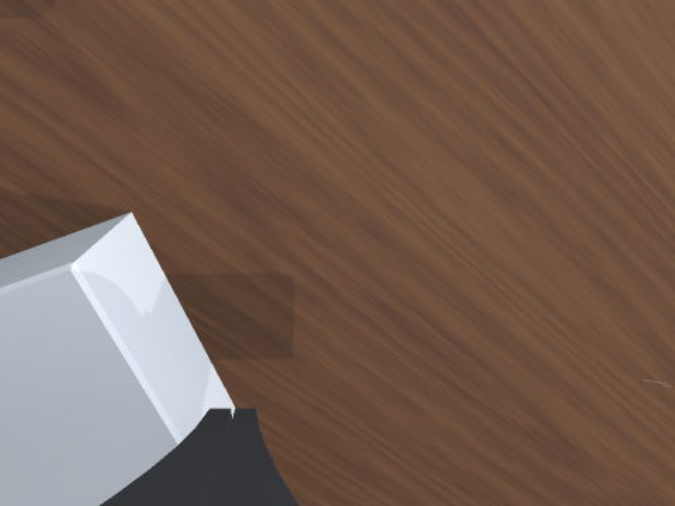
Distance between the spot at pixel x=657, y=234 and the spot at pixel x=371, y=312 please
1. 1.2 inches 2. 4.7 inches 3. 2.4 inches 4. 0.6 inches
3. 2.4 inches
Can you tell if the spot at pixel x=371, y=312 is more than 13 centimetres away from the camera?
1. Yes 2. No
2. No
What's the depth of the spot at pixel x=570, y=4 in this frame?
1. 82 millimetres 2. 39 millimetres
1. 82 millimetres
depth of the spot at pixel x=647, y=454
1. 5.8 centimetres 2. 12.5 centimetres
2. 12.5 centimetres
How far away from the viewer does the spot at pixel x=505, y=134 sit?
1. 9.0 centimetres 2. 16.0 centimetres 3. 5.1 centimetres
1. 9.0 centimetres
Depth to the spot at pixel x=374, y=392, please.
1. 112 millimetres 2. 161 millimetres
1. 112 millimetres
